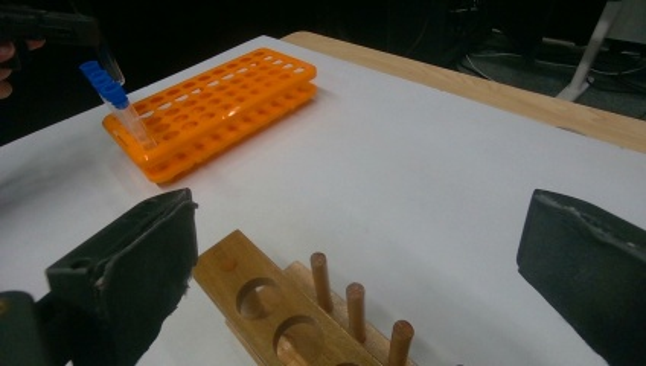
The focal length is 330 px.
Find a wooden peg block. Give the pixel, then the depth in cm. (x=290, y=313), 15 centimetres
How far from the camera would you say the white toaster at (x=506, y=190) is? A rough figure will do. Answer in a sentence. I don't see any white toaster in this image.
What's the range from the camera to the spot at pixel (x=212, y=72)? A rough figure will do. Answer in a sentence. The spot at pixel (x=212, y=72) appears at a camera distance of 45 centimetres.
